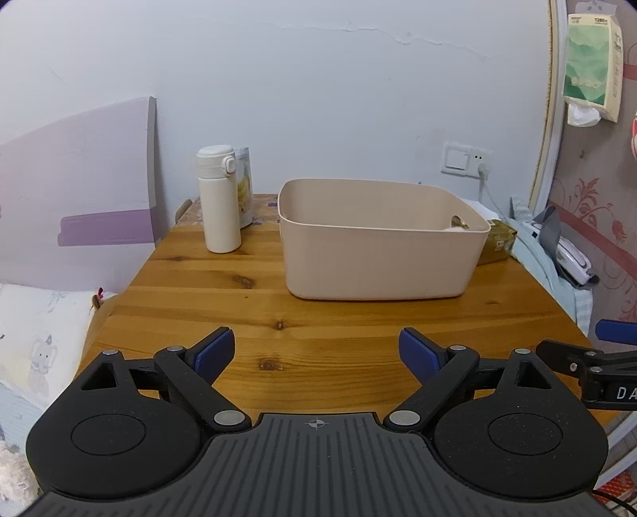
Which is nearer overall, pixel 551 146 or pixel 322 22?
pixel 322 22

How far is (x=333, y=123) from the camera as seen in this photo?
69.7cm

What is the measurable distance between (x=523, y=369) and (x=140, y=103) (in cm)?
83.3

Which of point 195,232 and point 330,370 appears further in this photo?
point 195,232

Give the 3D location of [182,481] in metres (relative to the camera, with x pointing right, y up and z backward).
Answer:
(-0.025, -0.041, -0.039)

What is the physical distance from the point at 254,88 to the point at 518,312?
0.74 meters

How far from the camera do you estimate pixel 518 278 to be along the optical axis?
1.551 feet

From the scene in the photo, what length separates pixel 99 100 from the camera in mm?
574

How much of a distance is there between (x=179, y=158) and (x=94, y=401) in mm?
784

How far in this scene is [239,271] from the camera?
45.9 centimetres

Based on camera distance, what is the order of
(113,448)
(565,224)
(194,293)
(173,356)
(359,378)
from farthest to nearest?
(565,224) > (194,293) > (359,378) > (173,356) > (113,448)

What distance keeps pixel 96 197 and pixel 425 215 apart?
812 millimetres

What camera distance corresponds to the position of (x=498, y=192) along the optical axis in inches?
32.23

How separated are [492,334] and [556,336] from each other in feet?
0.42

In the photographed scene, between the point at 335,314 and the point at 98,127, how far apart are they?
76.5 centimetres

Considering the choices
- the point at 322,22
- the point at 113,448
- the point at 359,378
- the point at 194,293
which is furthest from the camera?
the point at 322,22

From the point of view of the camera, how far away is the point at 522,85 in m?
0.63

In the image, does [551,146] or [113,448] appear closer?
[113,448]

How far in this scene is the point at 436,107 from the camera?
2.237 feet

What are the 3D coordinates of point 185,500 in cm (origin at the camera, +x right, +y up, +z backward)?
(-2.3, -4.1, -3.5)

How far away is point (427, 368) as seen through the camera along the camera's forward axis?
0.11 meters

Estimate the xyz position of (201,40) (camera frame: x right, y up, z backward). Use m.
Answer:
(-0.288, 0.548, -0.547)

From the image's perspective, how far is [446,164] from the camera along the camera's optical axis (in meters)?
0.77
